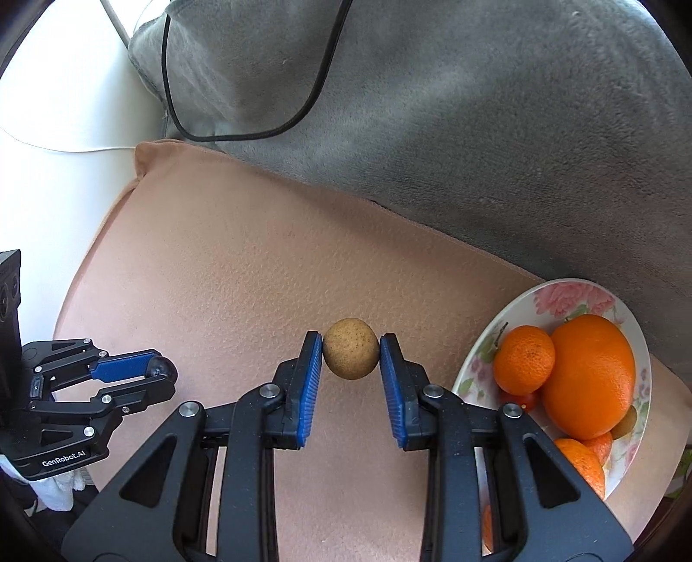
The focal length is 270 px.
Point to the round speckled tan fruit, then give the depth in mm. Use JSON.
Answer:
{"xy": [350, 355], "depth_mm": 114}

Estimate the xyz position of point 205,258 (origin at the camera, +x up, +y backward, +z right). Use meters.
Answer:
(0.012, -0.212, -0.125)

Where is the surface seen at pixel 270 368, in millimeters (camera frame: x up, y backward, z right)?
(-65, -167, -52)

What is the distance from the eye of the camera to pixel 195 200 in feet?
0.800

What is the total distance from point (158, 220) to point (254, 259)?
0.524ft

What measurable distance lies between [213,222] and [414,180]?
0.625 feet

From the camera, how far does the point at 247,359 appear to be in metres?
0.172

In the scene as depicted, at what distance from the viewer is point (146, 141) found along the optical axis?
0.853 ft

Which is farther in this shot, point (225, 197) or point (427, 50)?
point (225, 197)

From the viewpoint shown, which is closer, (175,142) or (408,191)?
(408,191)

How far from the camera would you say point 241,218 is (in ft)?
0.722

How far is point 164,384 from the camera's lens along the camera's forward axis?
0.414 ft

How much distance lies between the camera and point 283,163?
8.12 inches

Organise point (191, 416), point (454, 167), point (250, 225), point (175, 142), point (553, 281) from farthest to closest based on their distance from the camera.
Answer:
point (175, 142) → point (250, 225) → point (553, 281) → point (454, 167) → point (191, 416)

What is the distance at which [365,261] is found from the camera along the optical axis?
18.5 centimetres

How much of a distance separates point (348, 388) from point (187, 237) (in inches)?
8.04

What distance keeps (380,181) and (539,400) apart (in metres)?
0.156

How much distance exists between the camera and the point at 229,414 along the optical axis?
69 millimetres

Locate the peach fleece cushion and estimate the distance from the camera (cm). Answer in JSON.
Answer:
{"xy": [216, 277], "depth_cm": 20.2}
